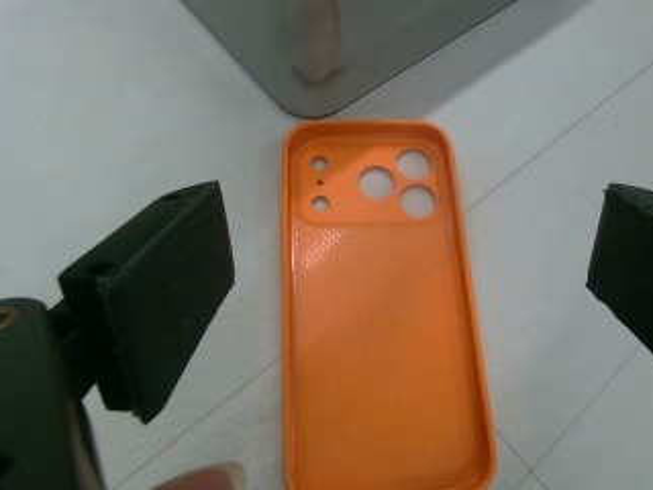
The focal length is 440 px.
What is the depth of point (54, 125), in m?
0.196
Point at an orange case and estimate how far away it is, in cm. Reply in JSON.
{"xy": [388, 423], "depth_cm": 16.5}
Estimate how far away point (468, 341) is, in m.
0.179
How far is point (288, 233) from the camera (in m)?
0.184
